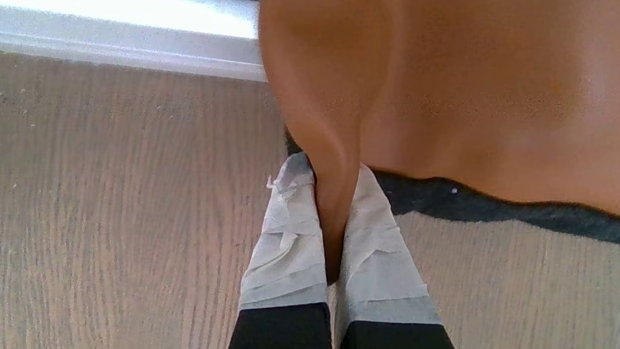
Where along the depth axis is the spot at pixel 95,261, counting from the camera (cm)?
27.7 centimetres.
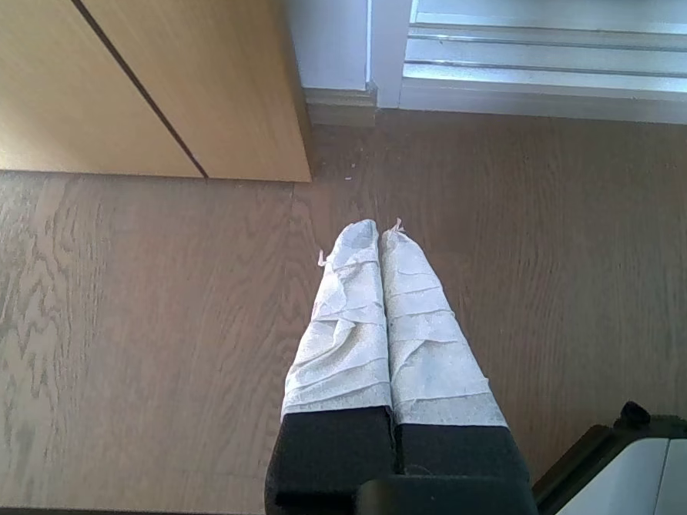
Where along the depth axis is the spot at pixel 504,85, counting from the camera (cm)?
72.2 centimetres.
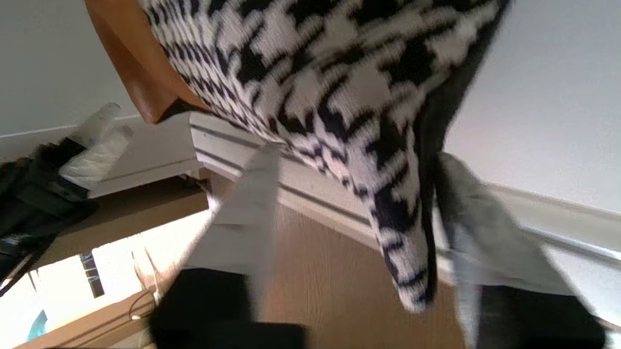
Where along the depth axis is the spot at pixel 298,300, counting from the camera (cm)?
62.9 centimetres.
